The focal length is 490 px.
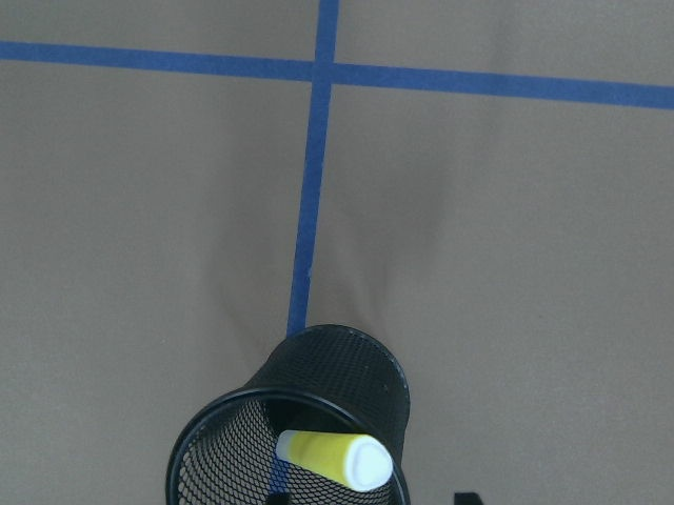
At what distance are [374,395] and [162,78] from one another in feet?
0.64

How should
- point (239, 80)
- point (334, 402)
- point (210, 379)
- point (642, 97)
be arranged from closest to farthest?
point (334, 402) < point (642, 97) < point (239, 80) < point (210, 379)

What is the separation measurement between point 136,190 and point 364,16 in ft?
0.50

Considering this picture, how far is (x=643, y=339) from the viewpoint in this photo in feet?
0.77

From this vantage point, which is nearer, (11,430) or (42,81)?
(42,81)

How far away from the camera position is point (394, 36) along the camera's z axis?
23.8 centimetres

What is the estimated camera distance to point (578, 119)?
229 millimetres

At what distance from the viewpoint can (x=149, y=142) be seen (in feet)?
0.88

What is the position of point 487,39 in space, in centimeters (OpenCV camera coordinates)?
(7.1, -10.2, 23.1)

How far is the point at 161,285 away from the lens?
0.28m

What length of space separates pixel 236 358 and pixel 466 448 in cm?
13.3

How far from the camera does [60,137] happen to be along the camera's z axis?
0.28 meters

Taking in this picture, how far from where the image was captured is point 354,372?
0.21m

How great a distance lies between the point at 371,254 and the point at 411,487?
129 millimetres

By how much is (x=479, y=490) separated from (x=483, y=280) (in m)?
0.11

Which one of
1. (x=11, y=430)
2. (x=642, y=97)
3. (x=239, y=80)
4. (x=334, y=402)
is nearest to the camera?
(x=334, y=402)

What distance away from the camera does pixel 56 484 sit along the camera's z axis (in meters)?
0.30

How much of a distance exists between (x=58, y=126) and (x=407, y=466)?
270 millimetres

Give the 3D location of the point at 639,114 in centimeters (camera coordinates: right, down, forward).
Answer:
(13.9, -6.5, 22.4)

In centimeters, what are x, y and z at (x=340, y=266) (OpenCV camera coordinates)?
(0.2, 0.6, 25.7)

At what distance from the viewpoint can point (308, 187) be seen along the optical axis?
0.26m

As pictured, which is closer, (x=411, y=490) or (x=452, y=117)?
(x=452, y=117)

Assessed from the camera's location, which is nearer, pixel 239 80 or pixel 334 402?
pixel 334 402
